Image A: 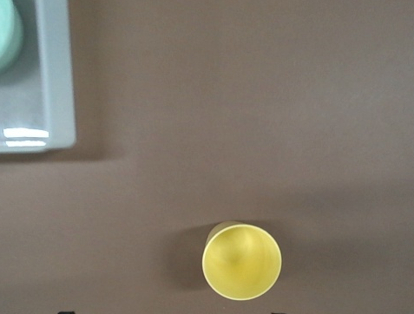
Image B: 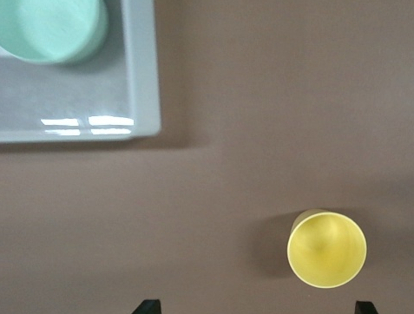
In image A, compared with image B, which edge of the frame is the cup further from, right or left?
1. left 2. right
2.
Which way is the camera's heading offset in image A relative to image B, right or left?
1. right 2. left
1.
